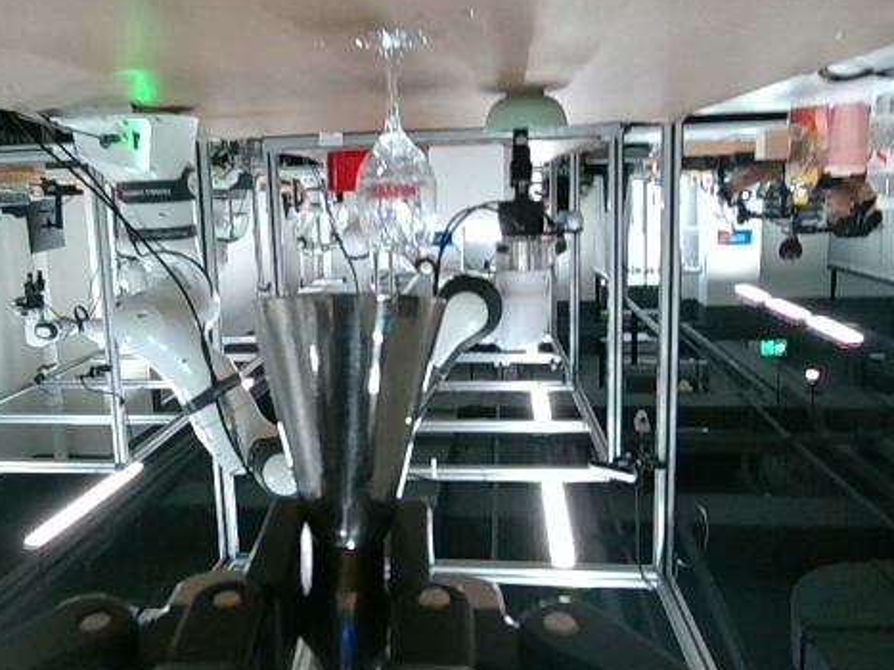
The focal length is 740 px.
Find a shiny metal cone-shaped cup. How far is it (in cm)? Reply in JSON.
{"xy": [347, 357], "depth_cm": 13.4}
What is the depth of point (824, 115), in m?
1.678
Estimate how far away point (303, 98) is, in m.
1.131
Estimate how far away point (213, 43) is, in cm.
67.0
